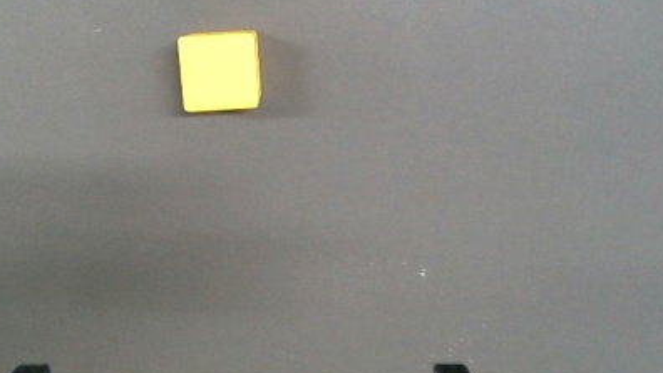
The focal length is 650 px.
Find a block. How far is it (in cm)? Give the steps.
Pixel: (218, 62)
Edge pixels: (181, 73), (258, 68)
Span in the image = √((258 − 181)² + (73 − 68)²) = 77 px
Actual span ≈ 5.1 cm
Distance = focal length × actual span / span in the image = 650 × 5.1 / 77 = 43.1 cm
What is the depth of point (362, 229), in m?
0.505
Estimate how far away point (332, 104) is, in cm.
48.4
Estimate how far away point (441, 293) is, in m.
0.515
